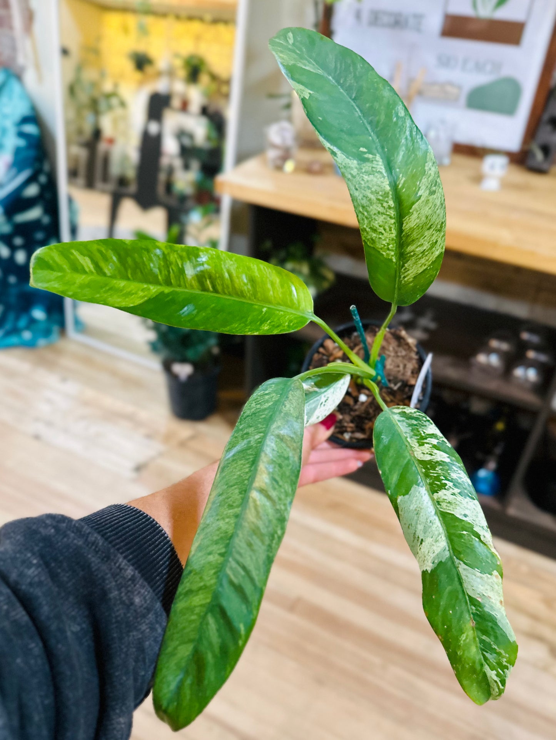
Camera distance of the green leaf seen at (x=231, y=553)?
[A] 31.9 centimeters
[B] 78.9 centimeters
[C] 50.2 centimeters
Answer: [C] 50.2 centimeters
Depth-wise, how much farther is pixel (x=167, y=504) than the ribbed sleeve cuff seen at (x=141, y=547)?
[A] 41.0 centimeters
[B] 22.2 centimeters
[C] 12.0 centimeters
Answer: [C] 12.0 centimeters
From where the camera stands, is pixel (x=206, y=284) or pixel (x=214, y=600) closer?
[A] pixel (x=214, y=600)
[B] pixel (x=206, y=284)
Answer: [A] pixel (x=214, y=600)
Distance from the green leaf seen at (x=231, y=553) to pixel (x=180, y=313)?
[A] 20.6 centimeters
[B] 93.5 centimeters
[C] 43.9 centimeters
[D] 199.2 centimeters
Answer: [A] 20.6 centimeters
How far apart are pixel (x=214, y=600) and the ribbed sleeve cuff seen at (x=141, y=547) in real space, point to point?
[A] 13.3 centimeters
[B] 29.0 centimeters
[C] 6.1 centimeters
[D] 2.8 centimeters
Answer: [A] 13.3 centimeters
What's the camera depth reading for pixel (x=180, y=313)?
[A] 60.8 centimeters
[B] 30.6 centimeters
Answer: [A] 60.8 centimeters
